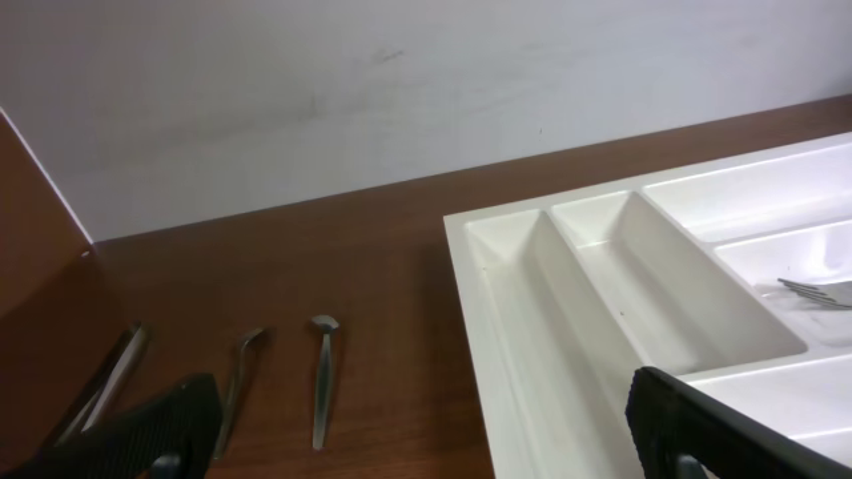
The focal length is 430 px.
Keeping the slim metal utensil at (x=324, y=321) where it is, which way must the fork at (x=808, y=292) be moved to reach it, right or left?
a. left
b. right
a.
Is advancing the gripper 32 centimetres enough to take its fingertips past the fork at (x=808, y=292)?
a. Yes
b. No
a.
